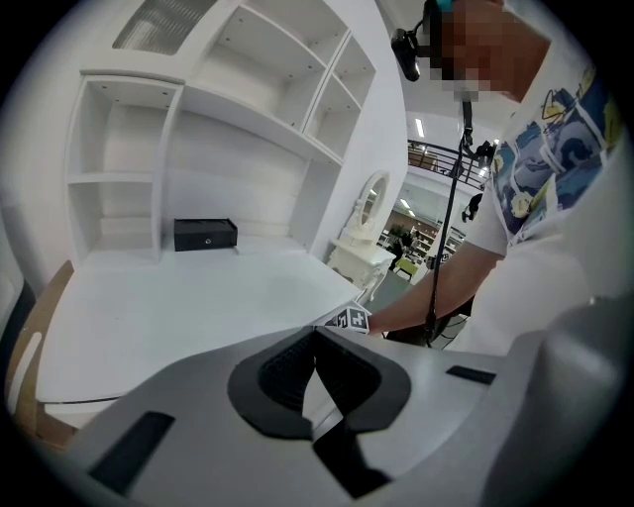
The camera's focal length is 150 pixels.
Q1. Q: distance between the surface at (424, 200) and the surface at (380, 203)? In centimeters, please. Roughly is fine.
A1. 325 centimeters

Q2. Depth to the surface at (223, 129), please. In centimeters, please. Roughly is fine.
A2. 43 centimeters

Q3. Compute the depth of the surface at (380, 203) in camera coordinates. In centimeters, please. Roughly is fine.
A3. 169 centimeters

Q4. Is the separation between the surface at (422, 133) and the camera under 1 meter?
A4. nope

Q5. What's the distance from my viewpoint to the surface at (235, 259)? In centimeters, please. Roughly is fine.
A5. 53 centimeters

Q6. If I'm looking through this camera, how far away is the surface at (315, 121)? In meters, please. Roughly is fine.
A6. 0.66 meters

